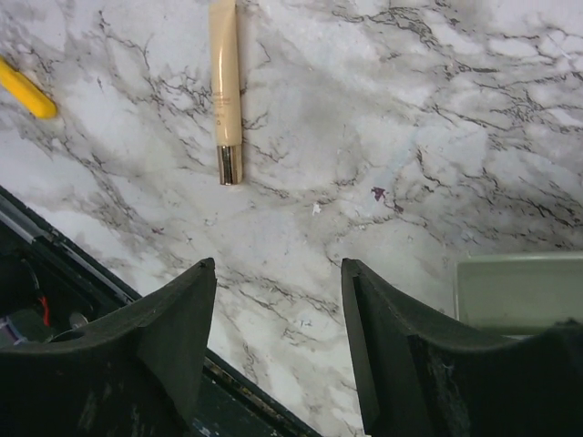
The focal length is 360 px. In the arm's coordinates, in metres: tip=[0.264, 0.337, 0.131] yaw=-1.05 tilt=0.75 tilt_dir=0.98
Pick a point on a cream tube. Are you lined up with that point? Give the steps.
Cream tube: at (231, 175)
Going straight down, the gripper lands at: (348, 216)
Error right in the picture: about -0.083 m
Error up in the picture: about 0.028 m
Picture right, in the arm's axes = (cos(yaw), sin(yaw)) = (cos(-1.05), sin(-1.05)) = (0.498, -0.867)
Picture up, in the arm's axes = (-sin(yaw), cos(yaw)) = (0.867, 0.498)
Move = error right * picture right + error up * picture up = -0.083 * (0.498, -0.867) + 0.028 * (0.867, 0.498) = (-0.017, 0.086) m
Target = tip + move = (0.264, 0.337) + (-0.017, 0.086) = (0.247, 0.423) m
Distance to move = sqrt((-0.017)^2 + 0.086^2) = 0.088 m
Lined up (within 0.02 m)? 0.088 >= 0.02, so no
